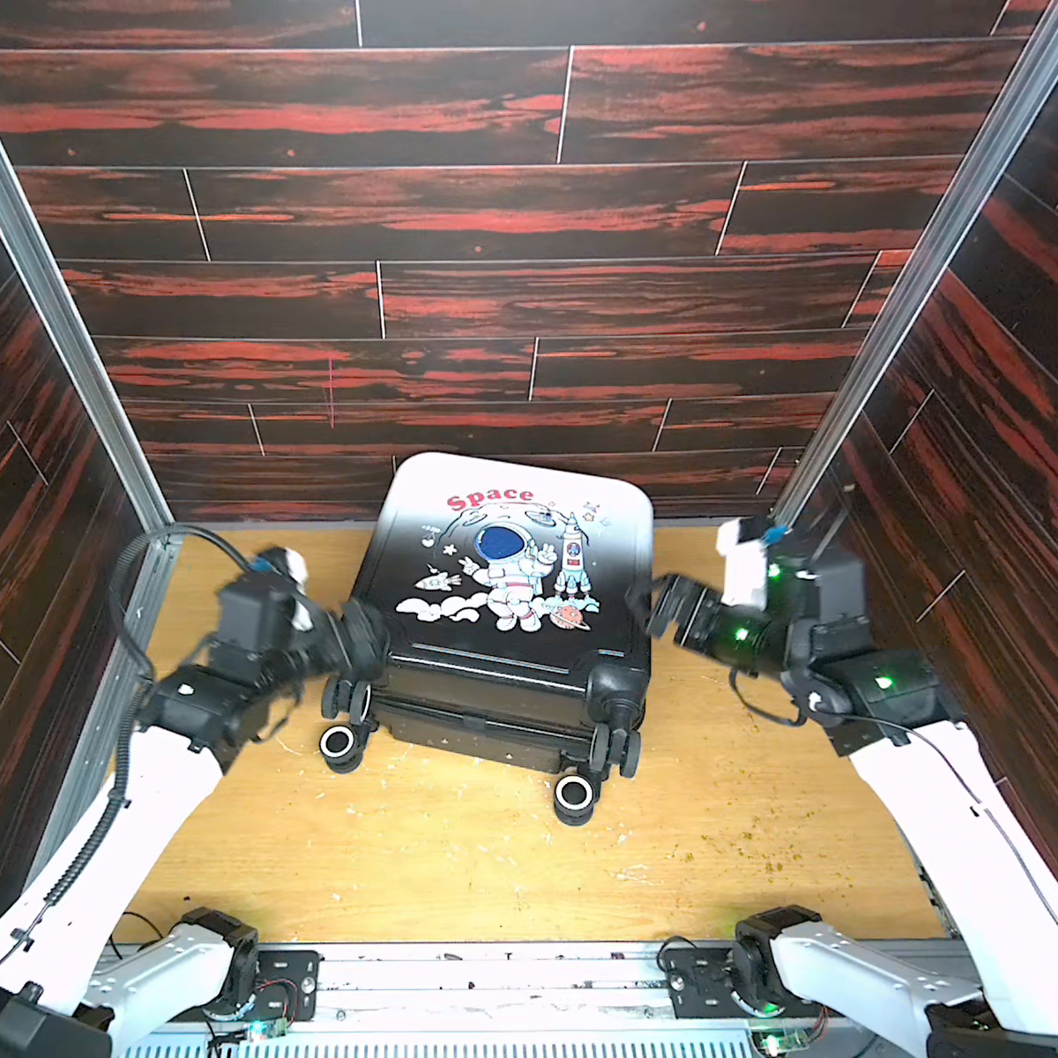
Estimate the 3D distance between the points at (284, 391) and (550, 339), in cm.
41.8
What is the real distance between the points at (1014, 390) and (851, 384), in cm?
27.6
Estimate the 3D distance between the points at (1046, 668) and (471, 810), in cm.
68.4
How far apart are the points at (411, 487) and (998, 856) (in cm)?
75.2
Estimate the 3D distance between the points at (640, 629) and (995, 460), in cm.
46.4
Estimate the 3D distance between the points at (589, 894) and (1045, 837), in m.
0.51
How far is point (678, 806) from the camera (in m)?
0.89
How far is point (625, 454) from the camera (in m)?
1.12
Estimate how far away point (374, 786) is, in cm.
91.0
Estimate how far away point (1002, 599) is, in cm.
76.6
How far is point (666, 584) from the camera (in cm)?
62.9
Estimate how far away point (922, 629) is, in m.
0.90
